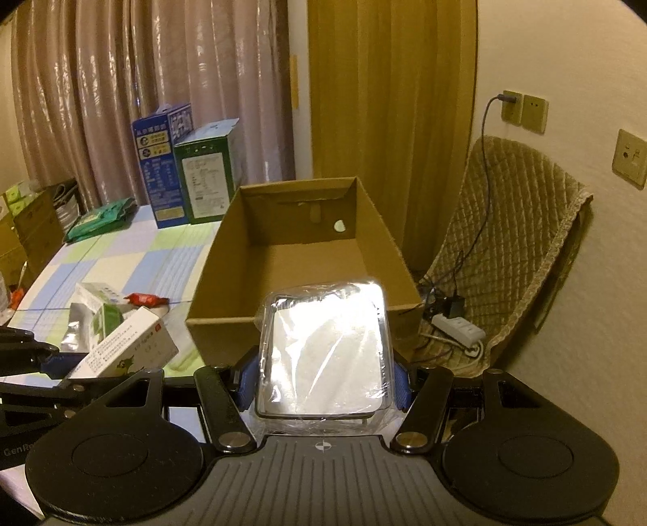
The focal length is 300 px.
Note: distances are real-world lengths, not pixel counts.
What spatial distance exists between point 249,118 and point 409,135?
95.7 centimetres

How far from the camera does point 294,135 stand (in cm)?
142.3

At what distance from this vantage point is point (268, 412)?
0.348 feet

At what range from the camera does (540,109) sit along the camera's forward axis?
48.4cm

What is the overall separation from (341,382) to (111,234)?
0.817 meters

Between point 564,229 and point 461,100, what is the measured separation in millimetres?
524

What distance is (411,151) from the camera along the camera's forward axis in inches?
32.10

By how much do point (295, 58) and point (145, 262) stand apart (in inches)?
34.92

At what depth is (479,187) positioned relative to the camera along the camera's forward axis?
724 mm

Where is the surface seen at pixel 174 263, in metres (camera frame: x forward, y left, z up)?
(0.555, 0.295, 0.034)

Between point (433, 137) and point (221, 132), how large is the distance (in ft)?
1.975

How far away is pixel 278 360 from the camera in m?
0.119

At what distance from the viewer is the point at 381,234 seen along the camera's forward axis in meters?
0.374

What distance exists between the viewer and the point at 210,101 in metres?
1.297

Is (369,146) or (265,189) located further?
(369,146)

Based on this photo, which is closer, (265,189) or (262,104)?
(265,189)

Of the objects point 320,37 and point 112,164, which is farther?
point 112,164

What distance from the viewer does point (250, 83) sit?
4.137ft

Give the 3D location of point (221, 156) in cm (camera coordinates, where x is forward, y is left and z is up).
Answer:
(58.6, 21.5, 26.5)

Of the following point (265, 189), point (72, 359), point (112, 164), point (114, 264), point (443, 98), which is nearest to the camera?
point (72, 359)

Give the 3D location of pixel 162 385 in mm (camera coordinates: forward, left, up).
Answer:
(76, 47, -31)

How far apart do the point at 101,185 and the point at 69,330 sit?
1568mm

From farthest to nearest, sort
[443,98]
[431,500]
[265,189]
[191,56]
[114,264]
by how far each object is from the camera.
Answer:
[191,56]
[443,98]
[114,264]
[265,189]
[431,500]
